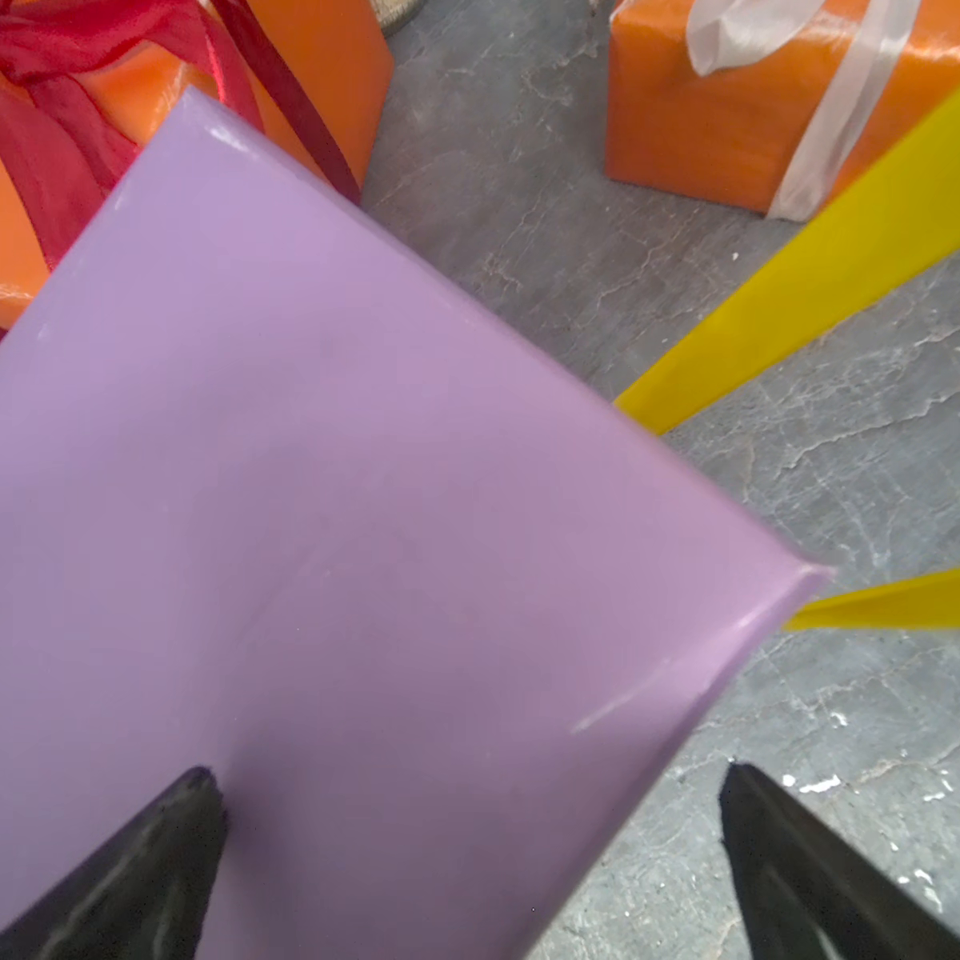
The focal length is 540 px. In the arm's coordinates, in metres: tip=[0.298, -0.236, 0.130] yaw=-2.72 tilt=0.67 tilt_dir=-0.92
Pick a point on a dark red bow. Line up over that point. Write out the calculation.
Dark red bow: pixel (66, 154)
Spot straight below the gripper: (468, 788)
Gap right in the picture ≈ -0.114 m
Gap up in the picture ≈ 0.143 m
Picture right, in the arm's axes = (cos(yaw), sin(yaw)) = (cos(-2.72), sin(-2.72)) = (-0.912, -0.409)
Picture up, in the arm's axes = (-sin(yaw), cos(yaw)) = (0.409, -0.912)
Move = gap right * picture right + gap up * picture up = -0.114 * (-0.912, -0.409) + 0.143 * (0.409, -0.912) = (0.162, -0.084) m
Goal = tip + move = (0.298, -0.236) + (0.162, -0.084) = (0.460, -0.320) m
Length of the move = sqrt(0.162^2 + (-0.084)^2) = 0.182 m
Lined up to begin with (within 0.02 m)? 0.182 >= 0.02, so no
